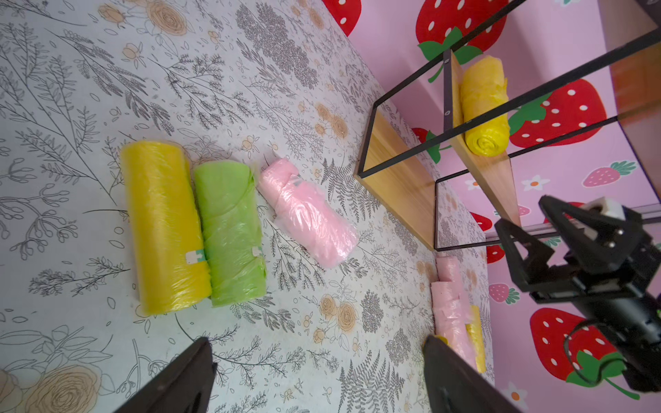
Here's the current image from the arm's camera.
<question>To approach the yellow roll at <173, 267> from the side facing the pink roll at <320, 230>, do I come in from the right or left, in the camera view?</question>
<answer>Right.</answer>
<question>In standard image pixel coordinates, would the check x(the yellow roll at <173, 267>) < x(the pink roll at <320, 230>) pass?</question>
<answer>Yes.</answer>
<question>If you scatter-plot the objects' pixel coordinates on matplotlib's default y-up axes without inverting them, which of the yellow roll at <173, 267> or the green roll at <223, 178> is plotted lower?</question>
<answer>The green roll.</answer>
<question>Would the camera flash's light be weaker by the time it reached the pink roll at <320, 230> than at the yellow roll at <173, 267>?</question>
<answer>Yes.</answer>
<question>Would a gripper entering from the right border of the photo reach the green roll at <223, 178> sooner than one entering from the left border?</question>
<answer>No.</answer>
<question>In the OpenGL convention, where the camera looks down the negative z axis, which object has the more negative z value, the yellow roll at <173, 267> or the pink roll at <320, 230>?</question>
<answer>The pink roll.</answer>
